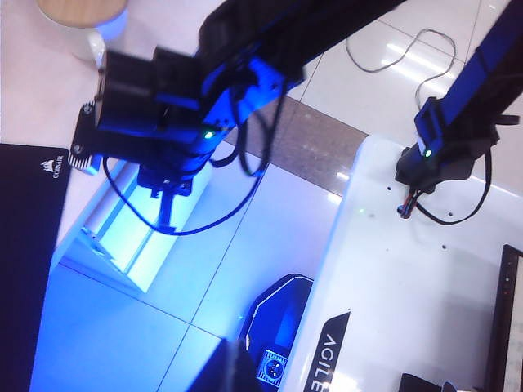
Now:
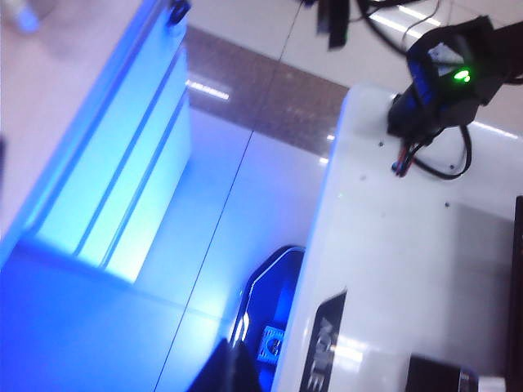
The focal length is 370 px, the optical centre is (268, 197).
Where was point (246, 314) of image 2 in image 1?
[247, 335]
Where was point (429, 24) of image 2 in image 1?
[442, 80]
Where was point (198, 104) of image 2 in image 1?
hidden
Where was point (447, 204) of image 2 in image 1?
[444, 247]
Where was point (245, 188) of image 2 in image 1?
[258, 215]
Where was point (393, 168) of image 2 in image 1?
[398, 210]
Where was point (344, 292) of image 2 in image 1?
[348, 313]
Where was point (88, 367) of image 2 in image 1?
[92, 372]
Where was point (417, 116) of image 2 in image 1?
[422, 169]
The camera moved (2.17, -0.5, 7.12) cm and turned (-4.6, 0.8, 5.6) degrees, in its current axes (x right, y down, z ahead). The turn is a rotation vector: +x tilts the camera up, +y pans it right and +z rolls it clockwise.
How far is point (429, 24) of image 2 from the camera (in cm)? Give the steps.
In image 1: (442, 80)
Lens distortion: small
With the camera's turn undone = (442, 80) rotated by (4.6, -0.8, -5.6) degrees = (427, 30)
Shift in y = 30 - 24 = 6 px, too small to triangulate
Depth by eye ≈ 153.4 cm
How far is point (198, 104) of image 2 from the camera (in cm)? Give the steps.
In image 1: hidden, so can't triangulate
Depth by eye ≈ 125.2 cm
